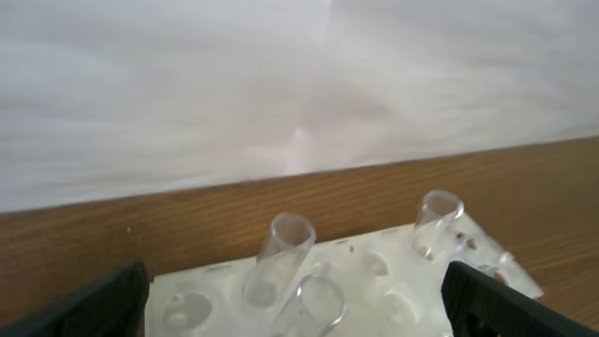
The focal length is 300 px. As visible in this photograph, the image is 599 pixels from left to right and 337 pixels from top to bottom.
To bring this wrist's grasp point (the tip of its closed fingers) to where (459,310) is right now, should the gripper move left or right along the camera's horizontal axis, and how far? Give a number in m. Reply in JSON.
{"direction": "right", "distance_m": 0.046}

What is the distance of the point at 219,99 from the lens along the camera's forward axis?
9.41 inches

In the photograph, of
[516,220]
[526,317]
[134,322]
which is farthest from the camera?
[516,220]

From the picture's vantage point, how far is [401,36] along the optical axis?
26.1cm

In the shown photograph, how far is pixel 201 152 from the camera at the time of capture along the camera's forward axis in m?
0.264

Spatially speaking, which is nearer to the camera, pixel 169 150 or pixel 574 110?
pixel 169 150

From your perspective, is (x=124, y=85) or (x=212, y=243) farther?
(x=212, y=243)

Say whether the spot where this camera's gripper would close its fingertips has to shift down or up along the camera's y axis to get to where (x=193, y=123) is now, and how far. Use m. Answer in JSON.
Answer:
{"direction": "up", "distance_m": 0.073}

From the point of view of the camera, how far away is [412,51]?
276mm

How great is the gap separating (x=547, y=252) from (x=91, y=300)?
38.3 centimetres

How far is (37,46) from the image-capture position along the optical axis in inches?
6.97

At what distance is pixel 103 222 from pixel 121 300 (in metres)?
0.190

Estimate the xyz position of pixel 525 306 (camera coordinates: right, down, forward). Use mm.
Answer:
(52, 31, 67)

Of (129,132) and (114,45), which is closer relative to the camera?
(114,45)

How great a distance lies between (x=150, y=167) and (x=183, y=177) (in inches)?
1.18

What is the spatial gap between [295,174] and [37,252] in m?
0.221

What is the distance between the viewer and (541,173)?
0.417m

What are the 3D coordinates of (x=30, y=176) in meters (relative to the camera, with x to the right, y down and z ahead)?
(-0.198, 0.005, 0.226)

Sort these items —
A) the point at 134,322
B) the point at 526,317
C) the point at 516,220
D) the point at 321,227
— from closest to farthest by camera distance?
the point at 526,317 < the point at 134,322 < the point at 321,227 < the point at 516,220

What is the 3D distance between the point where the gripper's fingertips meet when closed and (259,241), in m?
0.161

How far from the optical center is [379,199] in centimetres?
31.8

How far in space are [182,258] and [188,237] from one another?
0.79 inches

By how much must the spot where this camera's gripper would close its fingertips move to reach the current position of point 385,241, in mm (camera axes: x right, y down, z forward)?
(46, 0, 54)

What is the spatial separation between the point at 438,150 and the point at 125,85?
359 millimetres

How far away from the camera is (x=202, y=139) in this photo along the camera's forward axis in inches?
10.10

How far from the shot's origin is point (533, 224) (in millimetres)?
331

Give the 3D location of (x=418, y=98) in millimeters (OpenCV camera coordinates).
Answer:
(133, -75, 319)
